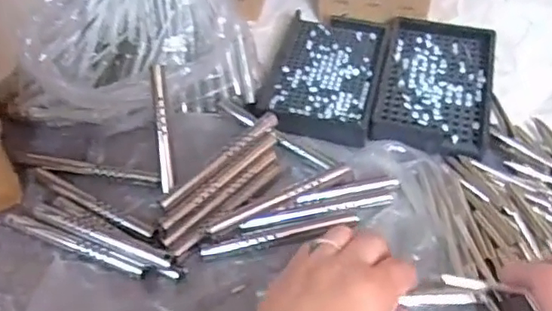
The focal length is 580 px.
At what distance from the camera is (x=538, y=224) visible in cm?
40.0

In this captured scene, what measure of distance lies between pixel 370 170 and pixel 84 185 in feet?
0.70

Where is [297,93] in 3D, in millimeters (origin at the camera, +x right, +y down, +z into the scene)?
(18, -52, 484)

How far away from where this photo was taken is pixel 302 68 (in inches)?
19.81

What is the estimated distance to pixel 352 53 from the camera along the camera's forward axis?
51.6cm

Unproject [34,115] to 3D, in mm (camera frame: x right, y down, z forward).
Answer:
(-188, -31, 452)

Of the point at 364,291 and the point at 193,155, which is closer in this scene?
the point at 364,291

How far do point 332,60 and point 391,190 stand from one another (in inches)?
5.59

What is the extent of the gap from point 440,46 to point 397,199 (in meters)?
0.17

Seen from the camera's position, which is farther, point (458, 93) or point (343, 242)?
point (458, 93)

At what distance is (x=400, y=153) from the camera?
448 millimetres

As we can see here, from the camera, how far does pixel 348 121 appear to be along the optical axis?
0.46m

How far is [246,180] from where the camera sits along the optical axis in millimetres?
430

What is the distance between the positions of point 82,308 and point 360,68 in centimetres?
29.4

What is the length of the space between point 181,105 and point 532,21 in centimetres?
34.4

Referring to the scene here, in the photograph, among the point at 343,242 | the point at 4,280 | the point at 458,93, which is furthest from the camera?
the point at 458,93

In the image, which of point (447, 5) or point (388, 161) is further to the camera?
point (447, 5)

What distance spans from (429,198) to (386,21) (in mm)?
193

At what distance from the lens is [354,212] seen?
0.42 m

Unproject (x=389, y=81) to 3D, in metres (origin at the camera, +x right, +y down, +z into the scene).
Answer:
(0.096, -0.063, 0.492)

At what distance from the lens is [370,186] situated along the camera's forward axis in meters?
0.43

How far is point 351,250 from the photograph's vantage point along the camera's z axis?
336 mm

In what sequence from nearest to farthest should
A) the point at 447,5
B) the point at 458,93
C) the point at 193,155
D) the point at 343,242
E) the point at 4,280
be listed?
the point at 343,242
the point at 4,280
the point at 193,155
the point at 458,93
the point at 447,5
